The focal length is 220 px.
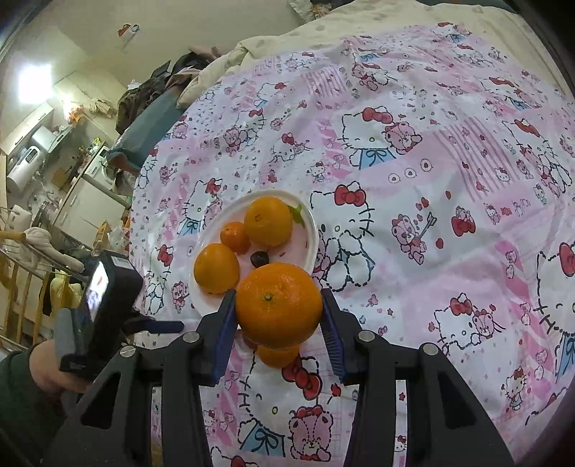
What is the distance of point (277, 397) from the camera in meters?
0.19

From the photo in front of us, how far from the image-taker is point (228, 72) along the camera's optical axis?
2.159 feet

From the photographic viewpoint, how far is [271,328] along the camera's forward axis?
3.63 inches

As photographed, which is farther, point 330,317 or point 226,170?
point 226,170

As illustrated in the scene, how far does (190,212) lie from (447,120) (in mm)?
455

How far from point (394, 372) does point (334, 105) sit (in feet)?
1.40

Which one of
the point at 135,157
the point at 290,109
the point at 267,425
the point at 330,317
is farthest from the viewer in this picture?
the point at 135,157

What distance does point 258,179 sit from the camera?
0.34 meters

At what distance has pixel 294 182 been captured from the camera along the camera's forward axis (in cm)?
31.5

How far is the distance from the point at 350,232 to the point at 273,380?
18.0 cm

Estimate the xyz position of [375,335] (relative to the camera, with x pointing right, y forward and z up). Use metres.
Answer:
(0.037, 0.073, -0.037)

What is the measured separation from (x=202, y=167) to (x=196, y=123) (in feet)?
0.68

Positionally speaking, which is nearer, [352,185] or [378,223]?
[378,223]

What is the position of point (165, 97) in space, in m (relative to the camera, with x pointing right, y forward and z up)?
(-0.438, 0.645, 0.550)

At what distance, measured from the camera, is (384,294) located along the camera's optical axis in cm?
19.2

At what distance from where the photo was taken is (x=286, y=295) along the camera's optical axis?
9.5cm

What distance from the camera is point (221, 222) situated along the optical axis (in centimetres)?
34.2

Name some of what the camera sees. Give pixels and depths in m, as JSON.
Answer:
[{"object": "plate", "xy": [313, 230], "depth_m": 0.248}, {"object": "orange", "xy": [279, 304], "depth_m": 0.094}]
